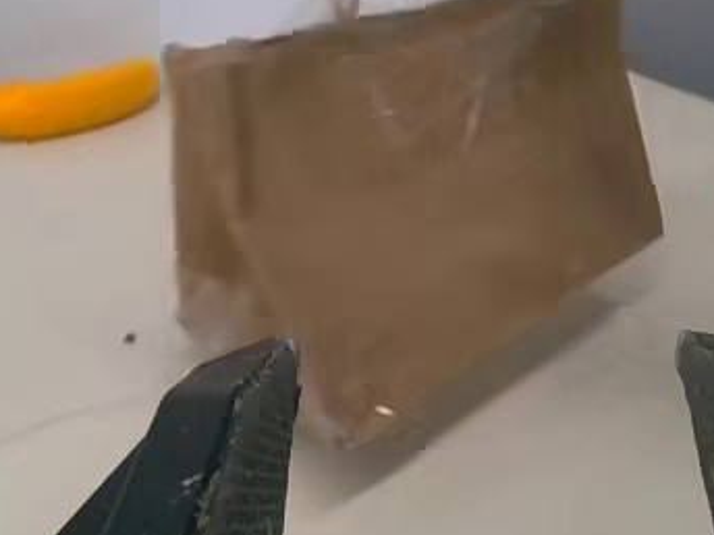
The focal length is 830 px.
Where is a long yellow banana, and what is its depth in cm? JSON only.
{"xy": [90, 98], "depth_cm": 55.7}
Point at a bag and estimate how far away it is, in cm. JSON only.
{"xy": [399, 181], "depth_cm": 28.3}
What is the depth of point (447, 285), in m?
0.292
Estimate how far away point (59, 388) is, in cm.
32.7
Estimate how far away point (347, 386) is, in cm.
26.8
